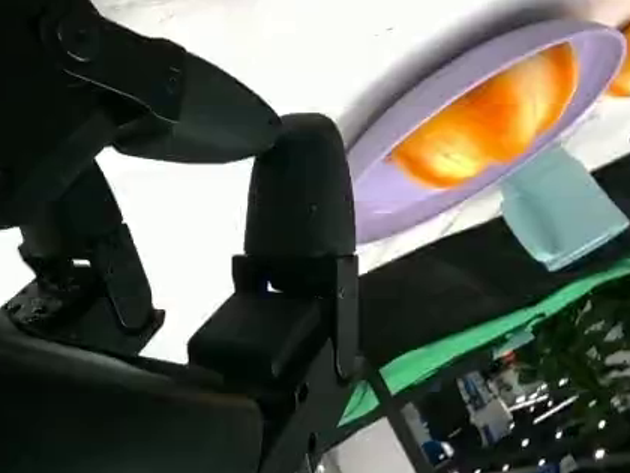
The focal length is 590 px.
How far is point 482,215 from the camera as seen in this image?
674mm

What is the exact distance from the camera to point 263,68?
229 millimetres

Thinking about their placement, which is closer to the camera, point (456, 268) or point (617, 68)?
point (617, 68)

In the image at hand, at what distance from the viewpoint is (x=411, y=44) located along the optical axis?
0.267 metres

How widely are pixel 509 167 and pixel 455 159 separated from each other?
14.7 cm

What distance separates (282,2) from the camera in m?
0.203

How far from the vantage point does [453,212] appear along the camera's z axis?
1.959 ft

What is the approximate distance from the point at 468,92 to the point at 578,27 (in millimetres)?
56

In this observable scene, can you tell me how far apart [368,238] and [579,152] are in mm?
336

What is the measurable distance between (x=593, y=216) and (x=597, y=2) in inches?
8.95

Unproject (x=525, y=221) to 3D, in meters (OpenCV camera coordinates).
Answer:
(0.182, -0.013, 0.524)

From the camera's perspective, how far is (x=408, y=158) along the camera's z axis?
32.1 cm

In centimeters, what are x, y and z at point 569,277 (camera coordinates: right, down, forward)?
(43.0, 7.0, 102.7)

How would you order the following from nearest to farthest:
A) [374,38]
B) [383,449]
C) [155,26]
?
[155,26] → [374,38] → [383,449]

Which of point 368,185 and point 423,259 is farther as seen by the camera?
point 423,259

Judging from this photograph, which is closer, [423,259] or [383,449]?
[423,259]

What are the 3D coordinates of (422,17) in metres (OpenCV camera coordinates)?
(0.045, -0.092, 0.254)

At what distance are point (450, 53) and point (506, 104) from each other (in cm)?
3.6

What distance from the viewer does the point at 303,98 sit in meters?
0.262

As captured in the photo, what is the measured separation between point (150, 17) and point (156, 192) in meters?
0.106

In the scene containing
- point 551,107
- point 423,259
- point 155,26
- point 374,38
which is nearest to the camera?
point 155,26

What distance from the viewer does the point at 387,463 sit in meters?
1.876

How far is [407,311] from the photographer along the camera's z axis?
0.953 metres
